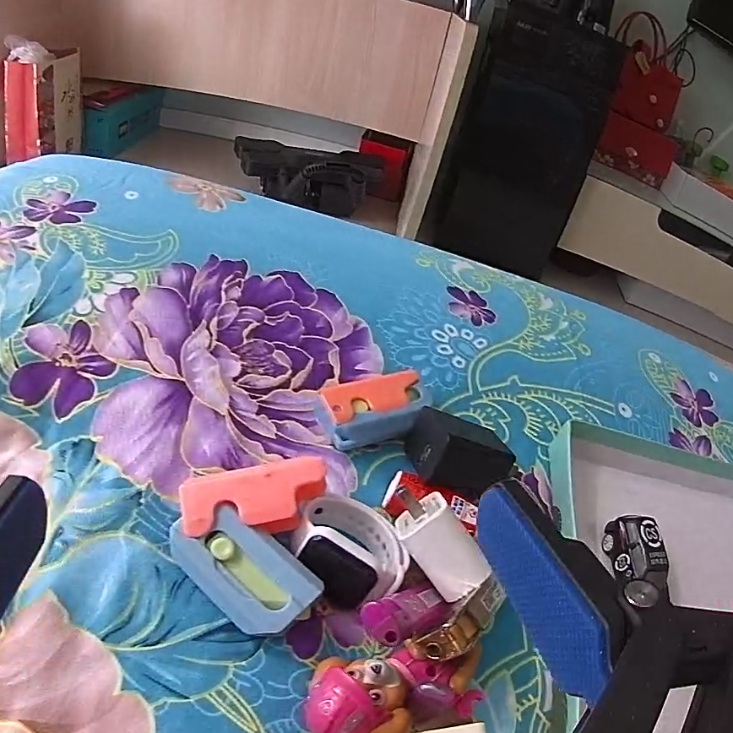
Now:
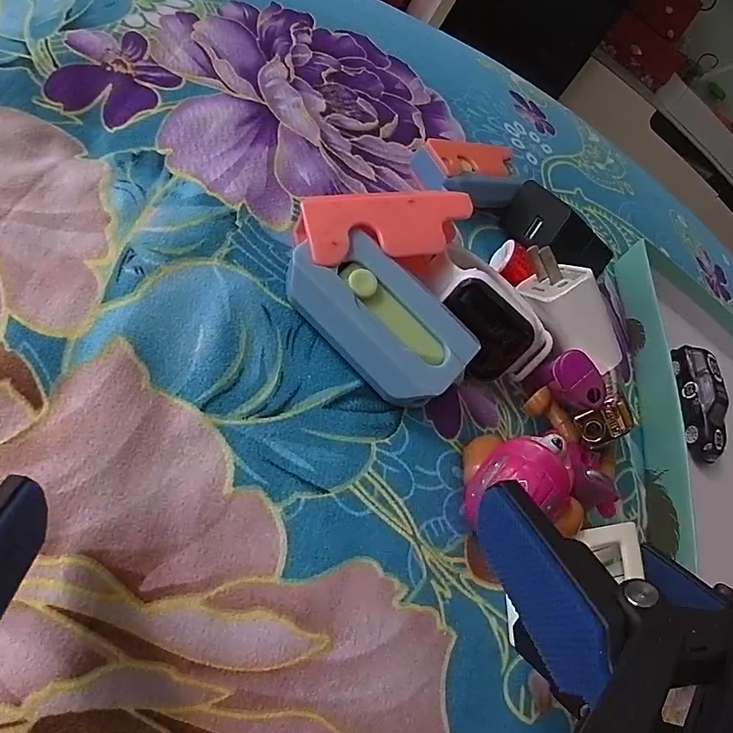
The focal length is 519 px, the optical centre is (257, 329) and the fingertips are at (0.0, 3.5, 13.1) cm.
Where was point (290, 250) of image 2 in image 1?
[174, 522]
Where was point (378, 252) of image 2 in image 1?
[238, 522]
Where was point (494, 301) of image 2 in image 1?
[339, 552]
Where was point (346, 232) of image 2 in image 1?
[211, 509]
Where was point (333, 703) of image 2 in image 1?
out of view
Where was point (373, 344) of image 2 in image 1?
[225, 597]
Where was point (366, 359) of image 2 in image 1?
[225, 605]
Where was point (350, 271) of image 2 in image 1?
[213, 540]
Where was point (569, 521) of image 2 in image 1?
[390, 727]
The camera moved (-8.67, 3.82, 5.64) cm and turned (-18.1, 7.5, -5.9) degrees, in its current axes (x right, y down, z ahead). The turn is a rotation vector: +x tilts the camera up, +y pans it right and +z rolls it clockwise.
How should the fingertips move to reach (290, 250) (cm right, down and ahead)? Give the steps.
In image 1: (174, 522)
Lens distortion: small
Without the rotation = (174, 522) rotated by (18.1, -7.5, 5.9) degrees = (99, 340)
Disparity in x = 99 - 290 = -191 px
Pixels from centre = 99 - 257 = -158 px
Depth = (focal length * move right - pixels from centre * move ahead) / disparity = (519 * (-8.67) - (-158) * 5.64) / (-191) = (-4499.73 - (-891.12)) / (-191) = -3608.61 / (-191) = 18.9 cm
Right of the camera = (x - centre x) * depth / focal length = (290 - 257) * 18.9 / 519 = 1.2 cm
Down from the camera = (y - centre y) * depth / focal length = (250 - 329) * 18.9 / 519 = -2.9 cm
From the fingertips = (right, down, depth) - fingertips = (1.2, -2.9, 18.9) - (0.0, 3.5, 13.1) = (1.2, -6.4, 5.8) cm
If I closed now, would that point be between the fingertips? no
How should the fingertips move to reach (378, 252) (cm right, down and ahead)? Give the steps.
In image 1: (238, 522)
Lens distortion: small
Without the rotation = (238, 522) rotated by (18.1, -7.5, 5.9) degrees = (161, 345)
Disparity in x = 161 - 378 = -217 px
Pixels from centre = 161 - 257 = -96 px
Depth = (focal length * move right - pixels from centre * move ahead) / disparity = (519 * (-8.67) - (-96) * 5.64) / (-217) = (-4499.73 - (-541.44)) / (-217) = -3958.29 / (-217) = 18.2 cm
Right of the camera = (x - centre x) * depth / focal length = (378 - 257) * 18.2 / 519 = 4.2 cm
Down from the camera = (y - centre y) * depth / focal length = (252 - 329) * 18.2 / 519 = -2.7 cm
From the fingertips = (right, down, depth) - fingertips = (4.2, -2.7, 18.2) - (0.0, 3.5, 13.1) = (4.2, -6.2, 5.1) cm
If I closed now, would that point be between the fingertips? no
